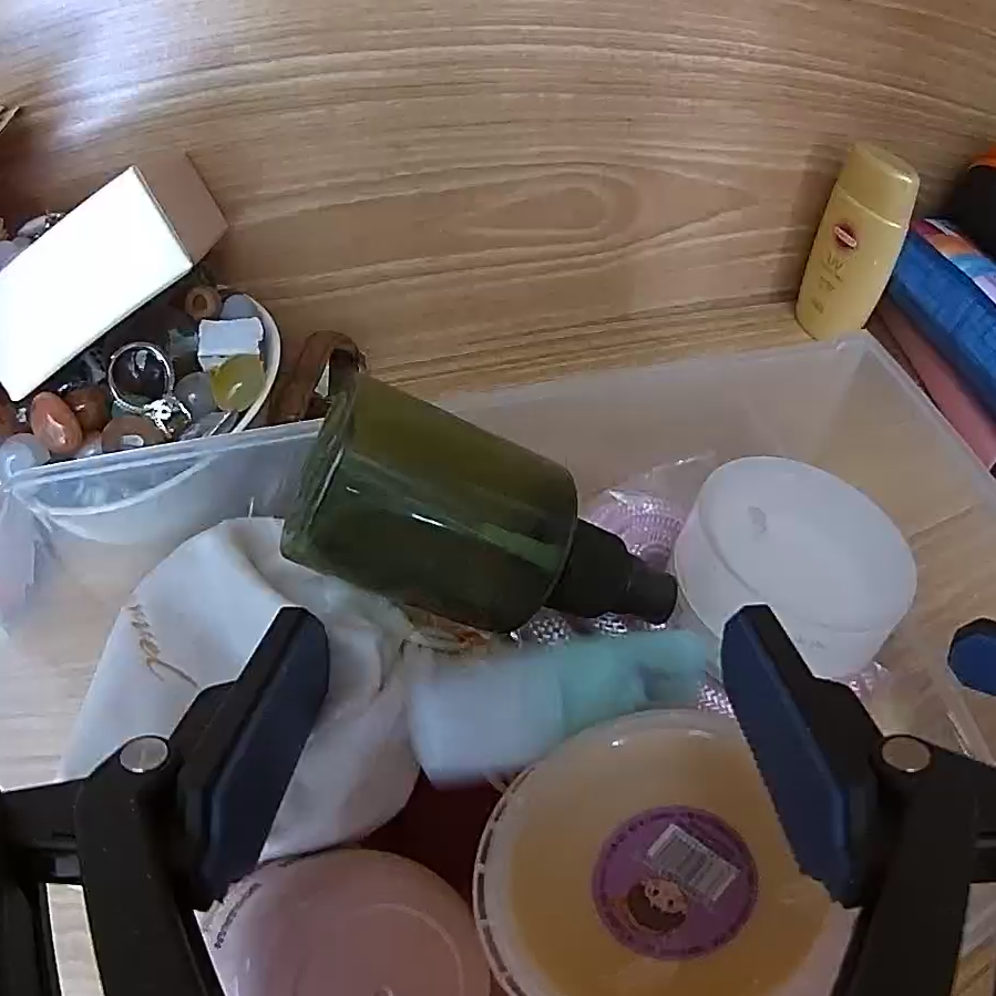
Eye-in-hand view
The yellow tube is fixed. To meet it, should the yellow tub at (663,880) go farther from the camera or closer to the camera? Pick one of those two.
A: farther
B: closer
A

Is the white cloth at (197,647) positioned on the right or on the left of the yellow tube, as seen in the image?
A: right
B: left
B

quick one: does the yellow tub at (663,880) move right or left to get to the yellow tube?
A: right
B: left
A

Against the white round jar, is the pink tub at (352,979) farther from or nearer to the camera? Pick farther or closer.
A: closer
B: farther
A

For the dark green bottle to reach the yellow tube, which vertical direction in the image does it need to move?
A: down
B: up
B

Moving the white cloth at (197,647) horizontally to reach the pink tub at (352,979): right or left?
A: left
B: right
B

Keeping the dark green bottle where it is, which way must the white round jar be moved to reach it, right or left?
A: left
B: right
A

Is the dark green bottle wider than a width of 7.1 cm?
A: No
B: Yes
A

